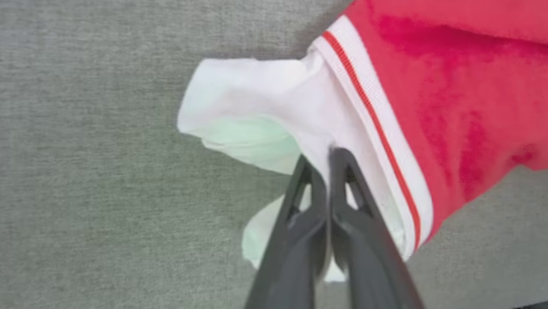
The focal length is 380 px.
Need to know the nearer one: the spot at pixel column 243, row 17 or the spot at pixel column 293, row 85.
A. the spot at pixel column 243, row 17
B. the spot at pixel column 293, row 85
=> B. the spot at pixel column 293, row 85
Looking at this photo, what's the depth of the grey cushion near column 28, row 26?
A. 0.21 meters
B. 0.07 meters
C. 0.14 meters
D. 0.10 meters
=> C. 0.14 meters
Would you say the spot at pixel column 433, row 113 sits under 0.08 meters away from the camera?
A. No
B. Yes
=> A. No
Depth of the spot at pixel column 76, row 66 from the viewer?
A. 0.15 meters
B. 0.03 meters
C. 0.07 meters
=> A. 0.15 meters
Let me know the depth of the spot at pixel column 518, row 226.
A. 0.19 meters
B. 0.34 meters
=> A. 0.19 meters
